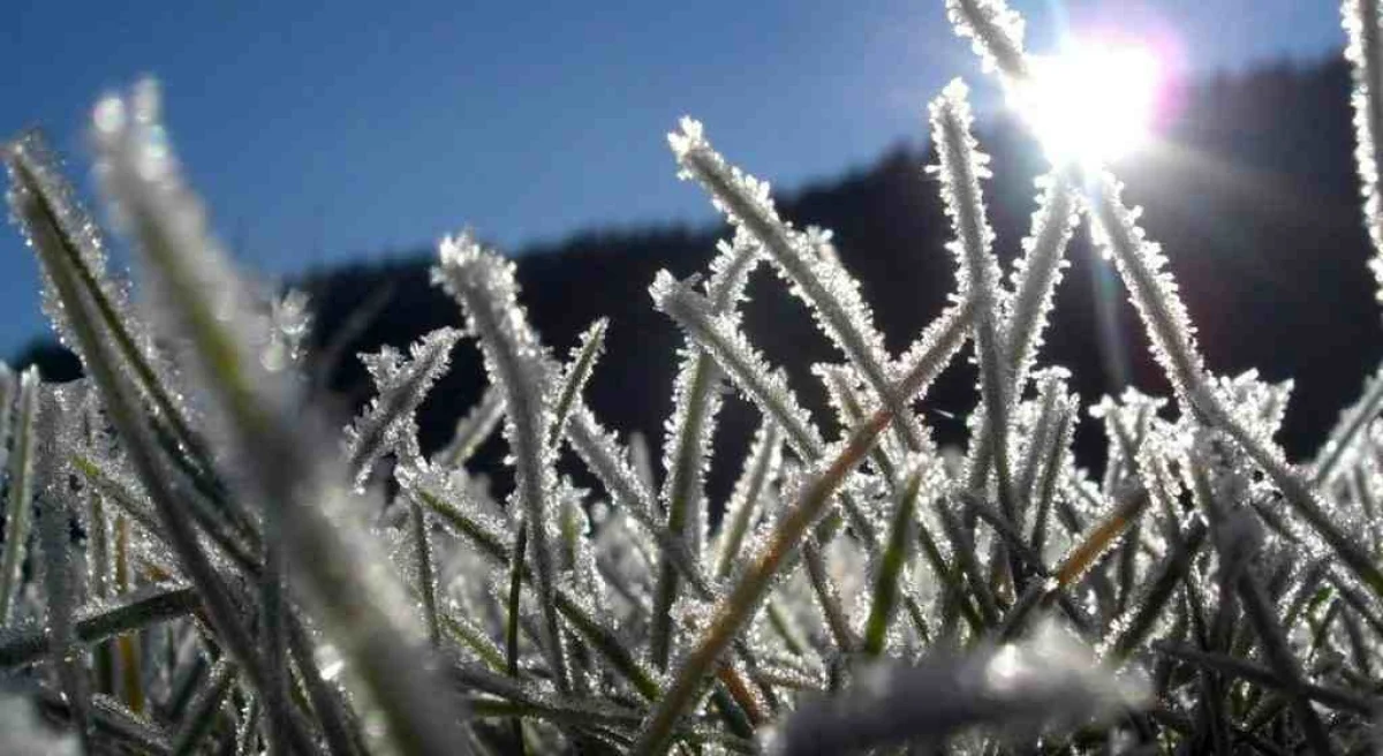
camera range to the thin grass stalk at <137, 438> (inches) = 6
